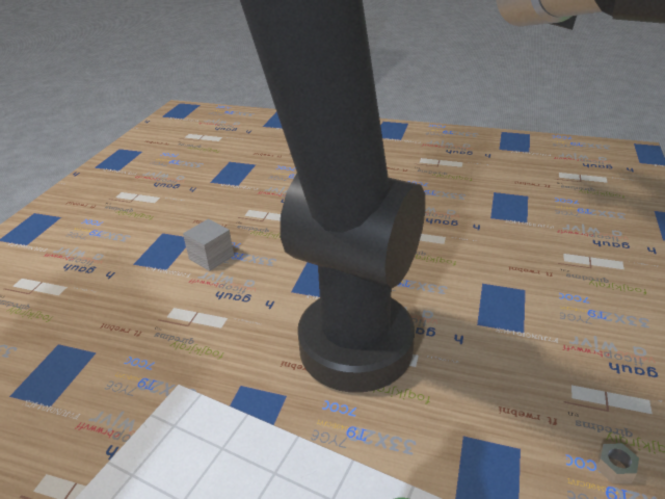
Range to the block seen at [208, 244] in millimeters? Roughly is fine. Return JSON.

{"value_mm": 631}

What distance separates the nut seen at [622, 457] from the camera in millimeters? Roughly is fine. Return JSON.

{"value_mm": 432}

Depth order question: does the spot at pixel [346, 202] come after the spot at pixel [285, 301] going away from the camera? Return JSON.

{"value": false}

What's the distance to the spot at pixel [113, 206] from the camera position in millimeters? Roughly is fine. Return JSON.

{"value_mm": 775}

